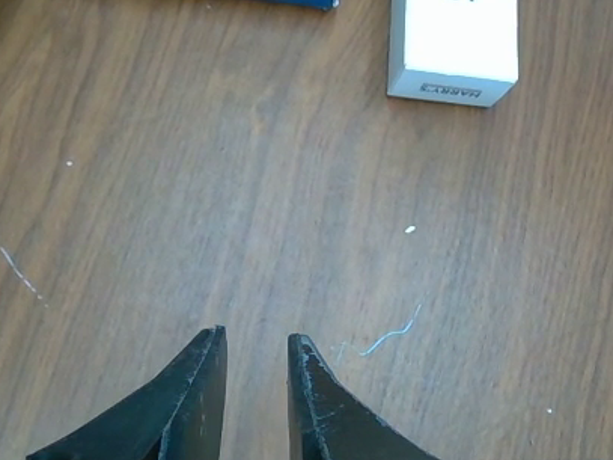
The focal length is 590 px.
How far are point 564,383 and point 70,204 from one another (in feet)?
0.856

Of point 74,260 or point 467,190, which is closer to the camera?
point 74,260

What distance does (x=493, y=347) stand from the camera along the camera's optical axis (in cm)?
29.2

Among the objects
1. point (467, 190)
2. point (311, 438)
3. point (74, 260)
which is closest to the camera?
point (311, 438)

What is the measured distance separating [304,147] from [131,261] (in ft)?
0.344

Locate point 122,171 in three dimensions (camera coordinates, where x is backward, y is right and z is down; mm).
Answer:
(-294, -93, -29)

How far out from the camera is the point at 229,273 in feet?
0.943

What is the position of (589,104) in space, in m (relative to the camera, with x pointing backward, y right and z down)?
(-0.328, 0.156, -0.069)

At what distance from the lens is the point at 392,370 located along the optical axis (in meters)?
0.285

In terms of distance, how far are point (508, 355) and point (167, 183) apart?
0.190 meters

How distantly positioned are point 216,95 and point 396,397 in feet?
0.583

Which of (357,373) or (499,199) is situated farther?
(499,199)

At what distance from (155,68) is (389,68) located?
124mm

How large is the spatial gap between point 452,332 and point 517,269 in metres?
0.048

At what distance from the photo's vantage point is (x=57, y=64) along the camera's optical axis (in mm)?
303

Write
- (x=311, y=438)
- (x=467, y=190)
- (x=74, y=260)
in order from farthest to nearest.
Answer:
1. (x=467, y=190)
2. (x=74, y=260)
3. (x=311, y=438)

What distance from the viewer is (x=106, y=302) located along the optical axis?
0.913 ft

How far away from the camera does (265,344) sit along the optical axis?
0.281 meters

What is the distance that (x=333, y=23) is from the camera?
32.4cm

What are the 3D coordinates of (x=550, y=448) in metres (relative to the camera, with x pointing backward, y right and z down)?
(-0.284, 0.119, 0.106)

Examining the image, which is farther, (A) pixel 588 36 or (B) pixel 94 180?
(A) pixel 588 36

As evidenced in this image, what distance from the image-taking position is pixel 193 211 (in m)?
0.293

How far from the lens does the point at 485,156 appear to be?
0.315 m
